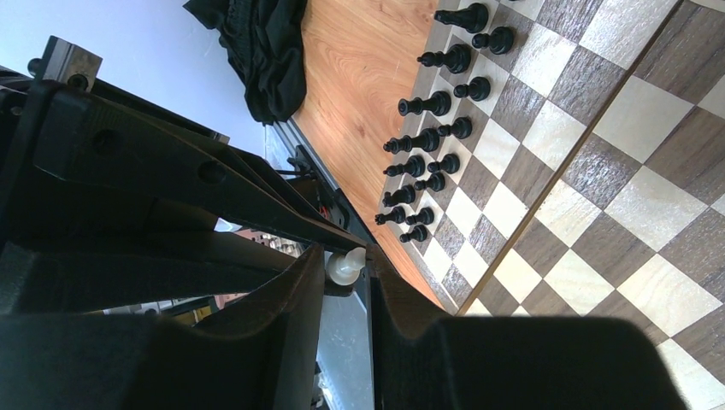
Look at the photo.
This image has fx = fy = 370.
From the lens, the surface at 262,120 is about 66 cm away.
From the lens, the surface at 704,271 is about 16 cm away.
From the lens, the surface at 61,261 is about 10 cm away.
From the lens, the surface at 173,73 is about 68 cm away.
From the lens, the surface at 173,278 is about 12 cm away.
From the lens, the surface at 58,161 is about 9 cm away.
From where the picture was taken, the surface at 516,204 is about 24 cm away.
